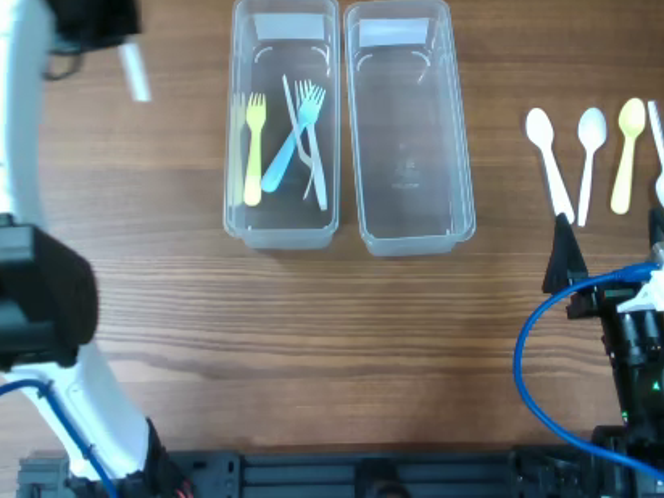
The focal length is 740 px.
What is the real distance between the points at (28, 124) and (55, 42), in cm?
22.4
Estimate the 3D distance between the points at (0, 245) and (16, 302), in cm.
4.6
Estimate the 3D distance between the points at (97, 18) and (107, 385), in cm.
32.8
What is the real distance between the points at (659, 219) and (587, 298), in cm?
12.5
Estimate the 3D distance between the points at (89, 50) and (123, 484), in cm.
41.0
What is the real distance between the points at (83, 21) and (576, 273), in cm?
50.0
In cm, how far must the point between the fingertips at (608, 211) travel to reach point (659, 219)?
5.0
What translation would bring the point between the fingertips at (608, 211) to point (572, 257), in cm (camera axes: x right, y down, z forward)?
-5.1, 4.2, -5.1
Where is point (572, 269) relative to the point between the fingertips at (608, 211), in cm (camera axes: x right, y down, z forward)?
-5.4, 5.3, -6.1
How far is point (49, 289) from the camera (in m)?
0.462
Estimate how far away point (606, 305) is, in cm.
68.3
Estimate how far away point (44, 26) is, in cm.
53.2
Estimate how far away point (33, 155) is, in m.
0.508
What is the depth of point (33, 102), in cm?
51.7
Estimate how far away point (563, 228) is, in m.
0.722
